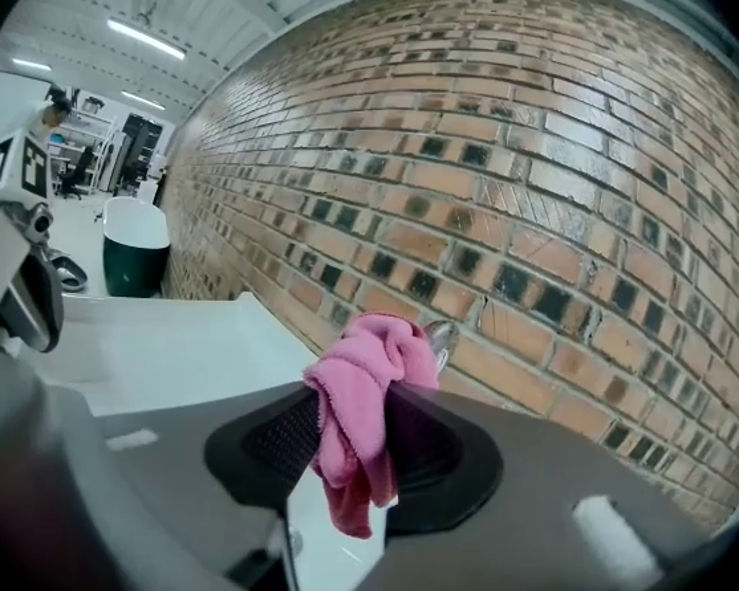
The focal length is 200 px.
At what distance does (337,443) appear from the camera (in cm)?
8.8

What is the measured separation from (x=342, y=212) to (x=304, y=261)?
139mm

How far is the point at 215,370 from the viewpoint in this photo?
0.32 metres

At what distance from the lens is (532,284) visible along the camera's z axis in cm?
24.2

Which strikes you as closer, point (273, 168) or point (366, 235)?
point (366, 235)

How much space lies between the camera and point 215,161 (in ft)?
2.58

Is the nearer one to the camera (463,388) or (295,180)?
(463,388)

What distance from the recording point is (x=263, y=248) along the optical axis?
0.51 m

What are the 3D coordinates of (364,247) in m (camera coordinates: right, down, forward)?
(-0.009, -0.090, 0.363)

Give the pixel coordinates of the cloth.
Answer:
(360,404)

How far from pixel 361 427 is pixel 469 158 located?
0.39 meters

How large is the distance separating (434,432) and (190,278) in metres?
1.25

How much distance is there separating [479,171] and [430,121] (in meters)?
0.15

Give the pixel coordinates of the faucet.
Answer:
(447,337)

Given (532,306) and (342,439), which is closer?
(342,439)

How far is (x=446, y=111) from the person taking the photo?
28.5 centimetres

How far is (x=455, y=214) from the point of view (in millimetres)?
289

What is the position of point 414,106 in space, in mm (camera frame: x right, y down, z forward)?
(100, -386, 312)

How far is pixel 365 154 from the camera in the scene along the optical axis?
0.36m
